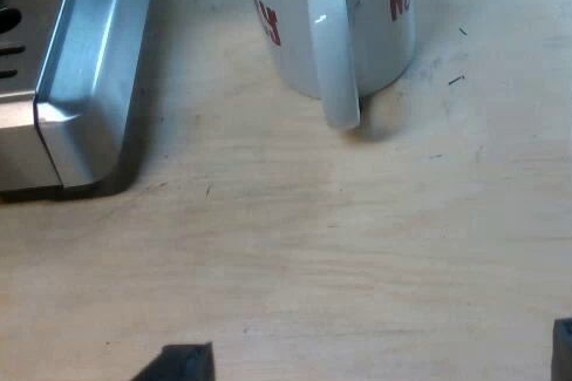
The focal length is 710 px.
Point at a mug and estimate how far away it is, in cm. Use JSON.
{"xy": [332, 9], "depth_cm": 30.5}
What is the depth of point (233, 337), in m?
0.31
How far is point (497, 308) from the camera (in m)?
0.30
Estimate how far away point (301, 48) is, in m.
0.35
